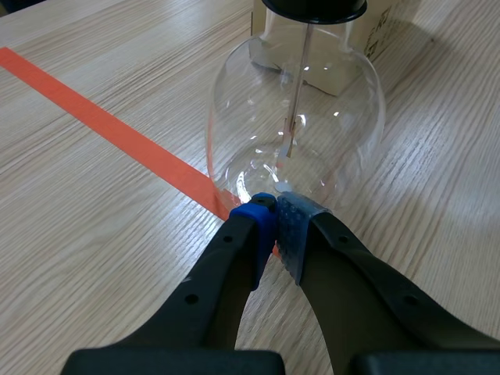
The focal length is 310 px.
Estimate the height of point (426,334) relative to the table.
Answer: 10.7 cm
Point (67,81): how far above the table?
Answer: 0.0 cm
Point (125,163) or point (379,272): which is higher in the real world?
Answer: point (379,272)
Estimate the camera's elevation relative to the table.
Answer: 16.7 cm
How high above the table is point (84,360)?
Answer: 11.7 cm
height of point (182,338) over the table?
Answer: 10.5 cm
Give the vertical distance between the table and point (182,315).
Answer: 10.1 cm
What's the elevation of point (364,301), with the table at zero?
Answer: 9.2 cm
